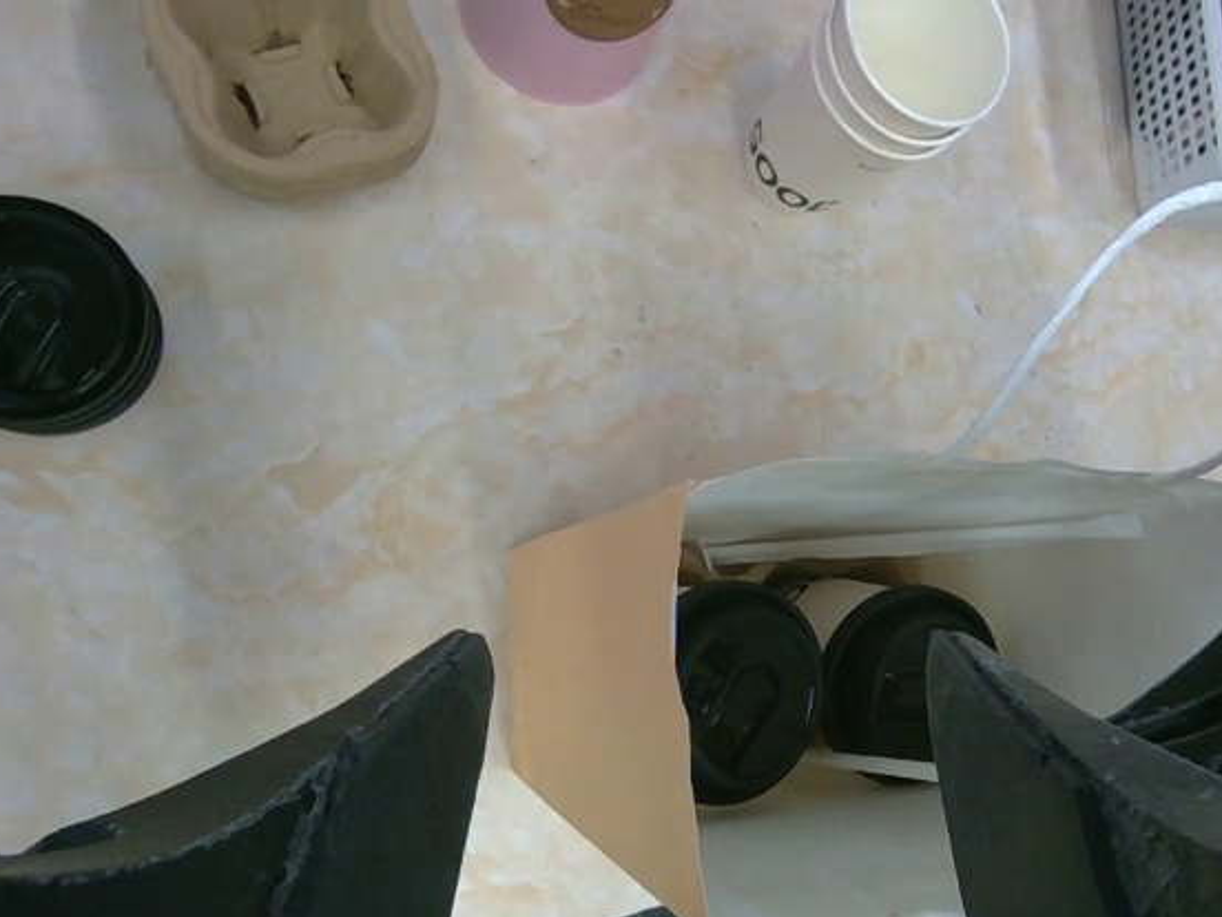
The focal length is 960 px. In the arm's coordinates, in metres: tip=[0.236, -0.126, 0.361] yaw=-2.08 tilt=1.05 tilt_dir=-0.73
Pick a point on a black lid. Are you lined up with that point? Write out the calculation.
Black lid: pixel (16, 304)
Where the gripper would land if it went straight down: (448, 659)
Error right in the picture ≈ -0.183 m
Error up in the picture ≈ 0.141 m
Picture right, in the arm's axes = (cos(yaw), sin(yaw)) = (cos(-2.08), sin(-2.08)) = (-0.487, -0.873)
Picture up, in the arm's axes = (-sin(yaw), cos(yaw)) = (0.873, -0.487)
Move = error right × picture right + error up × picture up = -0.183 × (-0.487, -0.873) + 0.141 × (0.873, -0.487) = (0.212, 0.091) m
Target = tip + move = (0.236, -0.126) + (0.212, 0.091) = (0.448, -0.035) m
Distance to move = √(0.212² + 0.091²) = 0.231 m
Lined up (within 0.02 m)? 0.231 ≥ 0.02, so no
